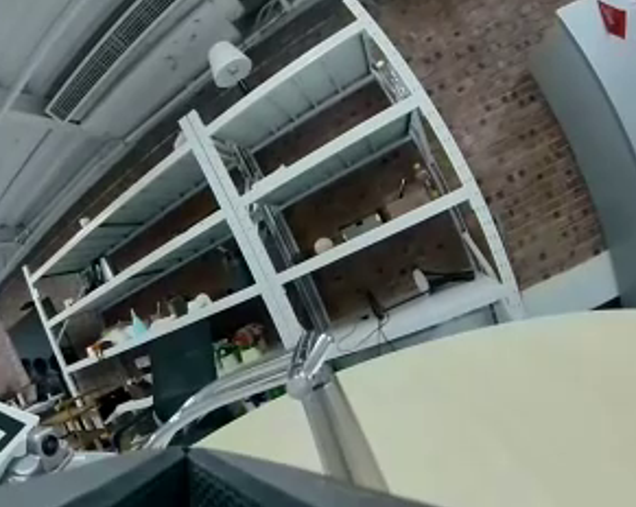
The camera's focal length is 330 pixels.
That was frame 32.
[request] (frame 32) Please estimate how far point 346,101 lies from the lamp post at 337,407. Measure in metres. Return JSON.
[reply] {"estimate_m": 2.11}
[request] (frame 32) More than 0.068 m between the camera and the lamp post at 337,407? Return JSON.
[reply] {"estimate": true}
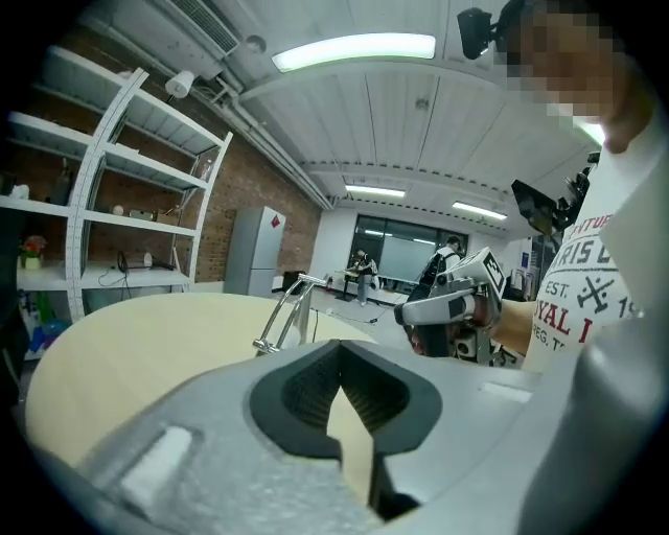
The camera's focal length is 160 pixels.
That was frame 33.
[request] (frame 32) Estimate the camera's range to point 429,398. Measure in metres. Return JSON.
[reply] {"estimate_m": 0.56}
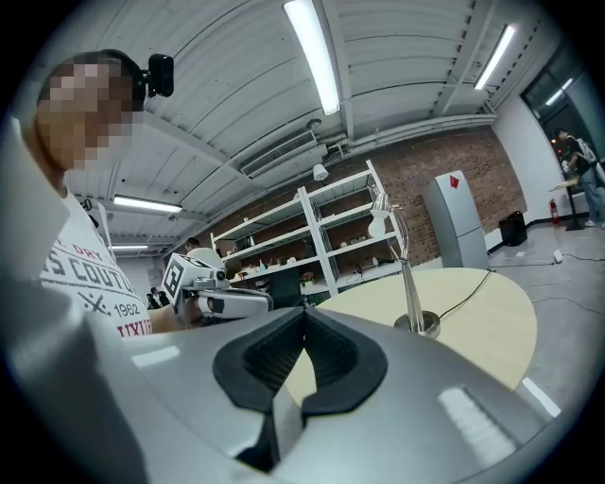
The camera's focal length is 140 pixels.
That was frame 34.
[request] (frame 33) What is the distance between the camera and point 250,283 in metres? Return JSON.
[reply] {"estimate_m": 1.89}
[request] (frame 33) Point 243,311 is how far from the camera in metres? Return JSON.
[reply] {"estimate_m": 0.61}
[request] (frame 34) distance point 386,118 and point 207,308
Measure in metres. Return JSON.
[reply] {"estimate_m": 3.08}
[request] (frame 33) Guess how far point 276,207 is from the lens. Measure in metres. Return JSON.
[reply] {"estimate_m": 2.80}
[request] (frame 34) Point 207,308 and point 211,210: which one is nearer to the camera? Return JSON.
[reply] {"estimate": "point 207,308"}
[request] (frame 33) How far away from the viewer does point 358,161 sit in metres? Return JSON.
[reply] {"estimate_m": 2.52}
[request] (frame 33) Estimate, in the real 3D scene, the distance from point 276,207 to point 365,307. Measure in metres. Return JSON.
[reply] {"estimate_m": 2.98}
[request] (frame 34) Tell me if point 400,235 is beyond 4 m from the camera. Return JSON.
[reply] {"estimate": false}
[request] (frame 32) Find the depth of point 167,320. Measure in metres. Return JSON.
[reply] {"estimate_m": 1.83}
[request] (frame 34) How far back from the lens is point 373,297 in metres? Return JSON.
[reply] {"estimate_m": 0.74}
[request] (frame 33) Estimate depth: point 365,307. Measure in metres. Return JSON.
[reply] {"estimate_m": 3.73}
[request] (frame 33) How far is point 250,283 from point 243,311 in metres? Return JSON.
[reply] {"estimate_m": 1.47}
